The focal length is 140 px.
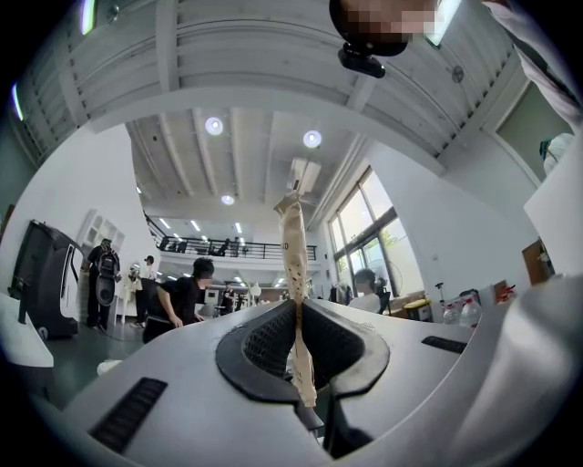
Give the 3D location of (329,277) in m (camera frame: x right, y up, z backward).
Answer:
(1.367, -1.795, -5.238)

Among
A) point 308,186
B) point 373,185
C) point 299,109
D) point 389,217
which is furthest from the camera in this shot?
point 308,186

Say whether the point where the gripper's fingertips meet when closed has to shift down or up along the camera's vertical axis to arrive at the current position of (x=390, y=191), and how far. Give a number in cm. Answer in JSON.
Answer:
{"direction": "up", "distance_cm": 100.2}

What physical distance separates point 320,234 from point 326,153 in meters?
3.542

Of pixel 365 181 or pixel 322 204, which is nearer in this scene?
pixel 365 181

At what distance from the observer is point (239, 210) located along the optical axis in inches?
251.87

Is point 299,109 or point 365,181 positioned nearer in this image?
point 299,109

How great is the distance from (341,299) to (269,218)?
4.721 metres

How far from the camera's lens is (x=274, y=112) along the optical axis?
3.358 metres

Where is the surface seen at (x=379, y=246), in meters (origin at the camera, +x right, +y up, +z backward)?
(2.310, -0.388, -3.418)

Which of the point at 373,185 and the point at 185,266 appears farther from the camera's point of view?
the point at 185,266

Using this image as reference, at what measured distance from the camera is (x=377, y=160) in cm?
312.7

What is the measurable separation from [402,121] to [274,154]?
427.0cm

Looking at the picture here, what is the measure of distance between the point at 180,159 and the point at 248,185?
3.136 m

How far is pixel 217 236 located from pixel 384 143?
7436mm

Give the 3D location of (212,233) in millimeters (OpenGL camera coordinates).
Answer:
(-4197, -72, -6445)

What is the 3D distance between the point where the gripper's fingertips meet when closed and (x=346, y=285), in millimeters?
4592

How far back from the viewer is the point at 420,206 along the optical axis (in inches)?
81.18

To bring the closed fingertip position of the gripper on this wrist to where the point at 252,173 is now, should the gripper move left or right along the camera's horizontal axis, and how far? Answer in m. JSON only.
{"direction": "left", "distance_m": 1.783}

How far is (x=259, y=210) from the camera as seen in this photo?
6678mm

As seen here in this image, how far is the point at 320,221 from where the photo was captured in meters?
6.547

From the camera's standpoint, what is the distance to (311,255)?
6.510m

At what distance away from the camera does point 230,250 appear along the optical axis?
233.92 inches

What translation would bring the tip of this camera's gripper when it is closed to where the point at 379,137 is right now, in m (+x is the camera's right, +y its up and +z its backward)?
(0.931, 1.113, -1.100)

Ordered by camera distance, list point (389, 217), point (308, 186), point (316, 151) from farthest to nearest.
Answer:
point (308, 186) > point (316, 151) > point (389, 217)

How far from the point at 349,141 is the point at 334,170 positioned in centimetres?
120.6

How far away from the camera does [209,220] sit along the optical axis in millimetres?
5837
